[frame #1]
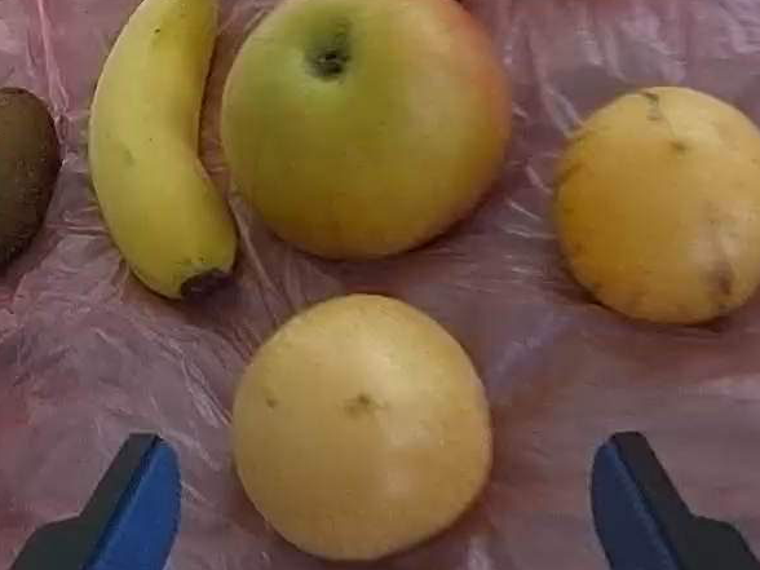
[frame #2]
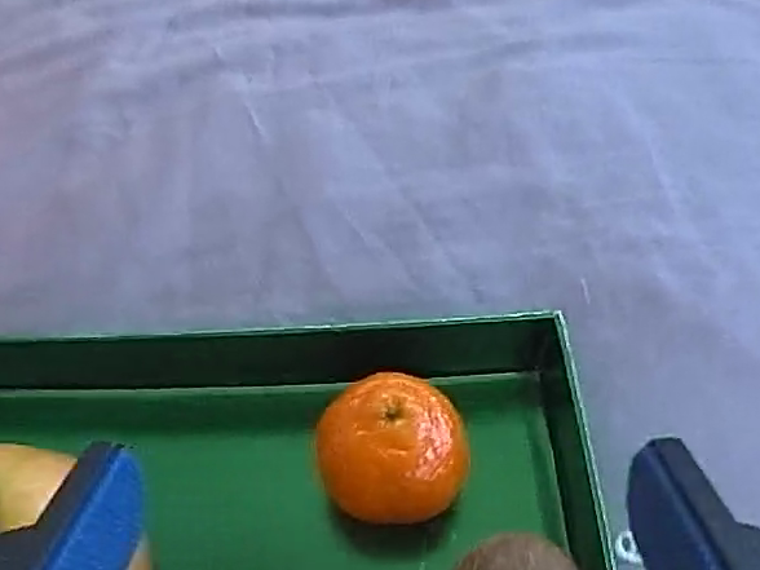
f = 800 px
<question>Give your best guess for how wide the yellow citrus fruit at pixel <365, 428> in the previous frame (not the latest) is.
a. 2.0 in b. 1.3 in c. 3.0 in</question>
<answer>a.</answer>
